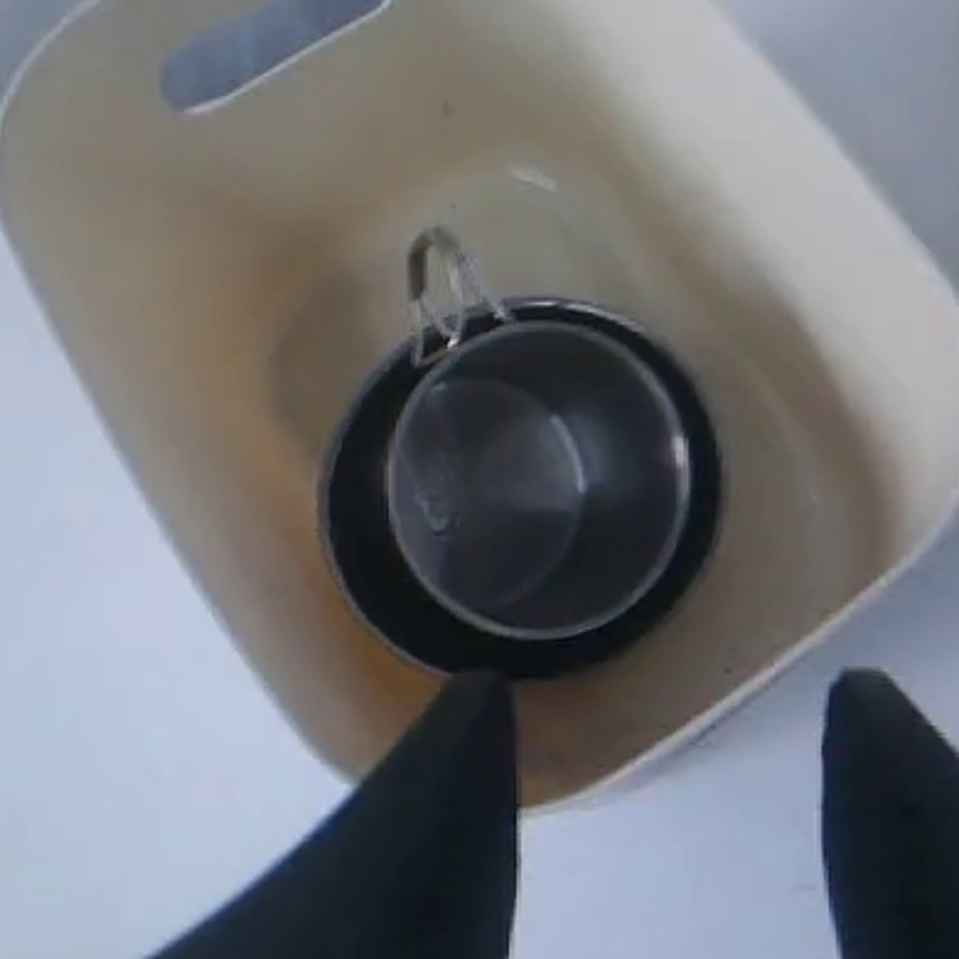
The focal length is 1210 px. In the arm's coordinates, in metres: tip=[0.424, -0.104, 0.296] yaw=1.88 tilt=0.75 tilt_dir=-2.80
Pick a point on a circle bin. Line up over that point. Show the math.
Circle bin: pixel (915, 370)
Spot straight below the gripper: (681, 881)
Offset right in the picture ≈ 0.062 m
Offset up in the picture ≈ 0.122 m
Picture right, in the arm's axes = (cos(yaw), sin(yaw)) = (cos(1.88), sin(1.88)) = (-0.304, 0.953)
Picture up, in the arm's axes = (-sin(yaw), cos(yaw)) = (-0.953, -0.304)
Move = offset right × picture right + offset up × picture up = 0.062 × (-0.304, 0.953) + 0.122 × (-0.953, -0.304) = (-0.135, 0.022) m
Goal = tip + move = (0.424, -0.104) + (-0.135, 0.022) = (0.289, -0.082) m
Distance to move = √((-0.135)² + 0.022²) = 0.137 m
Lined up already (within 0.02 m)? 0.137 ≥ 0.02, so no
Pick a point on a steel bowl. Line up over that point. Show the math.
Steel bowl: pixel (365, 576)
Spot straight below the gripper: (681, 881)
Offset right in the picture ≈ -0.098 m
Offset up in the picture ≈ 0.087 m
Picture right, in the arm's axes = (cos(yaw), sin(yaw)) = (cos(1.88), sin(1.88)) = (-0.304, 0.953)
Picture up, in the arm's axes = (-sin(yaw), cos(yaw)) = (-0.953, -0.304)
Move = offset right × picture right + offset up × picture up = -0.098 × (-0.304, 0.953) + 0.087 × (-0.953, -0.304) = (-0.053, -0.120) m
Goal = tip + move = (0.424, -0.104) + (-0.053, -0.120) = (0.371, -0.224) m
Distance to move = √((-0.053)² + (-0.120)²) = 0.131 m
Lined up already (within 0.02 m)? 0.131 ≥ 0.02, so no
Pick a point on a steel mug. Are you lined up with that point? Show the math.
Steel mug: pixel (537, 478)
Spot straight below the gripper: (681, 881)
Offset right in the picture ≈ -0.050 m
Offset up in the picture ≈ 0.133 m
Picture right, in the arm's axes = (cos(yaw), sin(yaw)) = (cos(1.88), sin(1.88)) = (-0.304, 0.953)
Picture up, in the arm's axes = (-sin(yaw), cos(yaw)) = (-0.953, -0.304)
Move = offset right × picture right + offset up × picture up = -0.050 × (-0.304, 0.953) + 0.133 × (-0.953, -0.304) = (-0.112, -0.088) m
Goal = tip + move = (0.424, -0.104) + (-0.112, -0.088) = (0.312, -0.192) m
Distance to move = √((-0.112)² + (-0.088)²) = 0.142 m
Lined up (within 0.02 m)? 0.142 ≥ 0.02, so no
